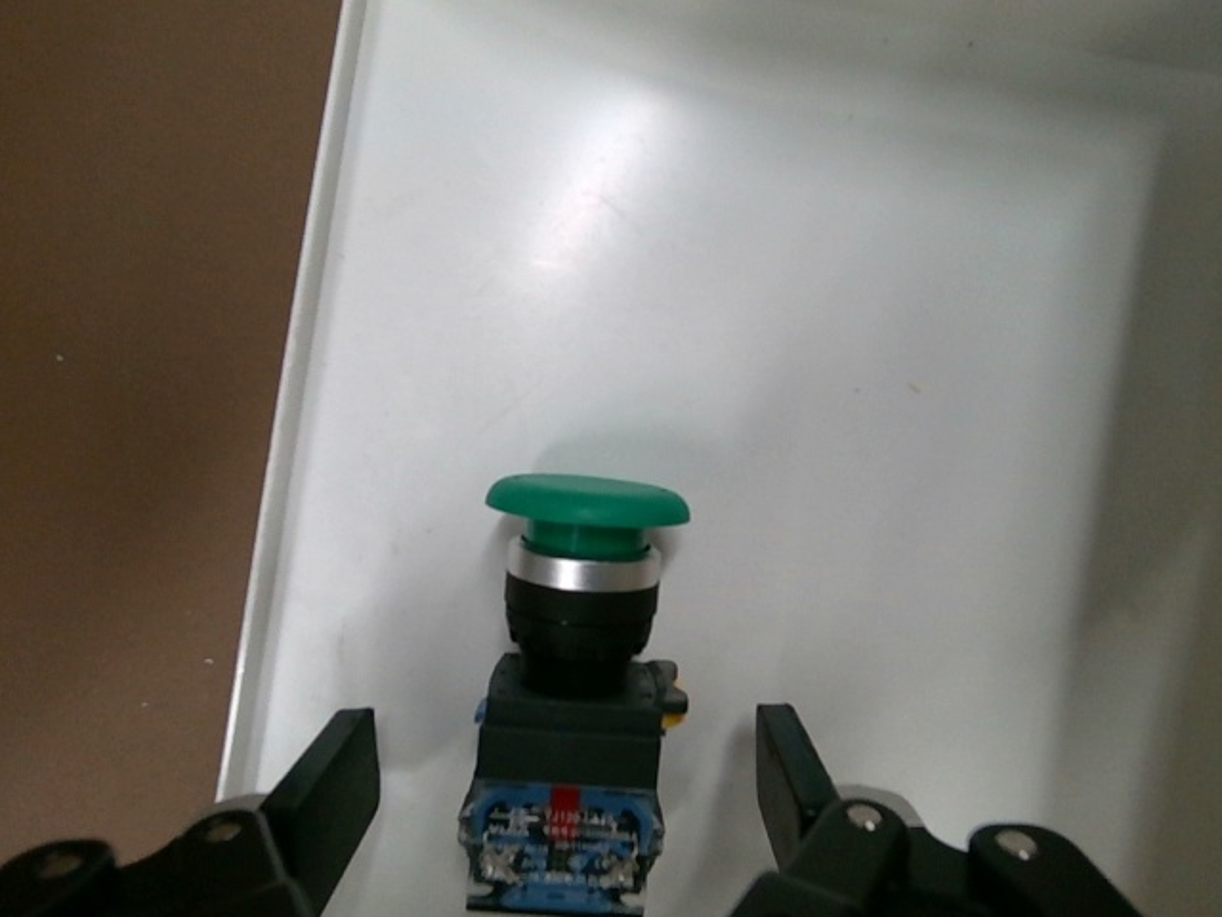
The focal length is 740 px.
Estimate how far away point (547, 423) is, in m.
0.160
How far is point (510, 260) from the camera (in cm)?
15.9
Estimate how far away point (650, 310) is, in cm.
16.0
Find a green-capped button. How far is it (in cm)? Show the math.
Pixel: (579, 516)
Edge pixels: (501, 510), (675, 525)
Size in the image = sqrt((675 - 501)^2 + (525 - 510)^2) = 175 px
Physical size ≈ 3.0 cm
Depth = focal length * physical size / size in the image = 740 * 3.0 / 175 = 12.7 cm
